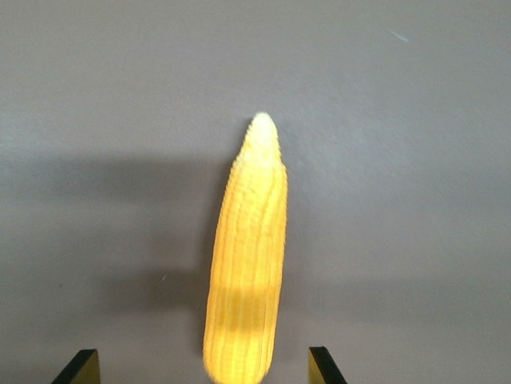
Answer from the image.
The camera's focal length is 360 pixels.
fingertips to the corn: 2.4 centimeters to the right, 4.1 centimeters up, 5.1 centimeters forward.
